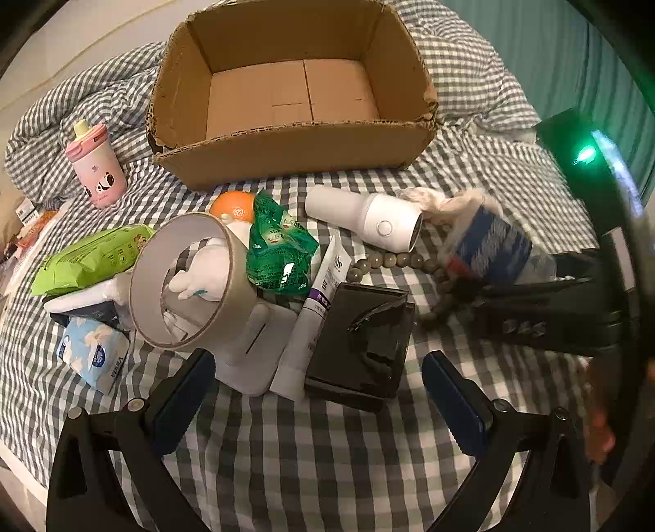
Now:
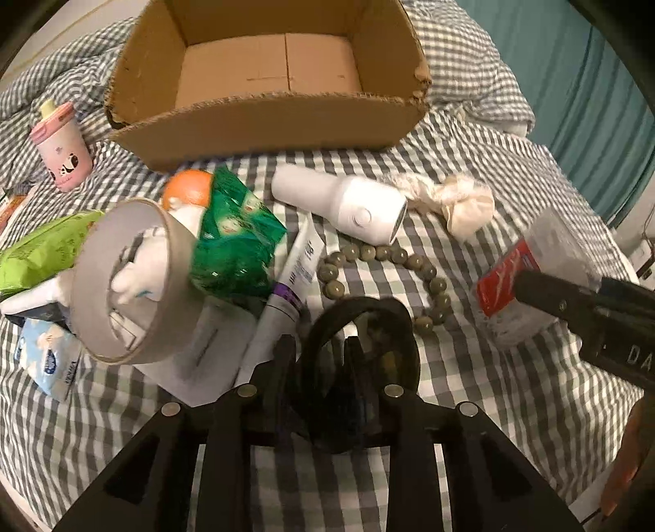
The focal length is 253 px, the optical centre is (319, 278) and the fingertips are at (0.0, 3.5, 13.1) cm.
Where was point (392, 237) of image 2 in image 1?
[411, 245]
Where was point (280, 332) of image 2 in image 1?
[315, 330]
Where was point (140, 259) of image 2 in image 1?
[195, 264]
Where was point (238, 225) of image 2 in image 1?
[280, 237]
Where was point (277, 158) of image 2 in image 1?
[307, 179]
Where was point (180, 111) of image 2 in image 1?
[220, 137]
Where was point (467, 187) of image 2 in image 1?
[474, 199]
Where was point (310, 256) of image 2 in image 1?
[338, 268]
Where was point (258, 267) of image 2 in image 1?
[300, 271]
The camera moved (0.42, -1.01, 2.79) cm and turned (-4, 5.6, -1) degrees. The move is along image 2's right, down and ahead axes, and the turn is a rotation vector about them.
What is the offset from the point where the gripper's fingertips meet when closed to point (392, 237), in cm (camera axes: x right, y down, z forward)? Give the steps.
Match in image 1: (411, 245)
Lens distortion: small
With the camera's turn undone = (411, 245) rotated by (4, -5.6, 1) degrees = (385, 229)
Disparity in y = 229 - 237 = -8 px, too small to triangulate
Depth ≈ 16.5 cm
Right of the camera ≈ 5.0 cm
Down from the camera ≈ -2.8 cm
Offset = (right, down, depth) - fingertips = (5.0, -2.8, 16.5) - (0.0, 3.5, 13.1) = (5.0, -6.3, 3.4) cm
Between the fingers? no
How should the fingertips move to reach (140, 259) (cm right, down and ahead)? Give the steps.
Match in image 1: (195, 264)
Lens distortion: too large to triangulate
Depth ≈ 10.9 cm
Right of the camera ≈ -9.5 cm
Down from the camera ≈ -1.0 cm
Offset = (right, down, depth) - fingertips = (-9.5, -1.0, 10.9) - (0.0, 3.5, 13.1) = (-9.5, -4.5, -2.2) cm
Between the fingers? no
